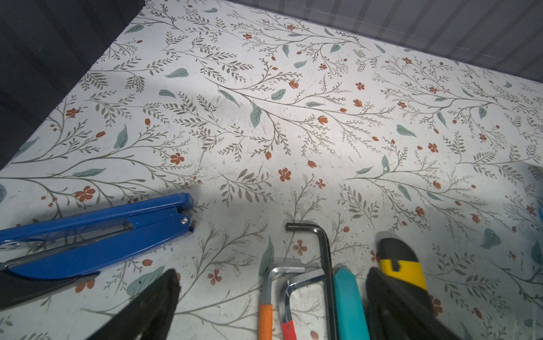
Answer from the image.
### Need the left-right offset of the teal plastic knife handle wrt the fingertips. Answer in m. No need to be exact. Just the number. Count left as positive.
-0.07

### side-to-side offset of the black hex key at column 323, row 250 from fingertips
Answer in m. No need to be exact. Just the number. Count left as positive.
-0.06

### Distance between end-effector fingertips and the orange-sleeved steel hex key at column 266, row 313 (m)? No need to be exact. Just the number.
0.10

### Vertical misalignment, gripper frame, to the teal plastic knife handle: how much and which way (m)? No need to be exact. Just the number. Count up as positive.
-0.09

### Let me know the depth of the black hex key at column 323, row 250. Answer in m. No need to be exact. Just the number.
0.20

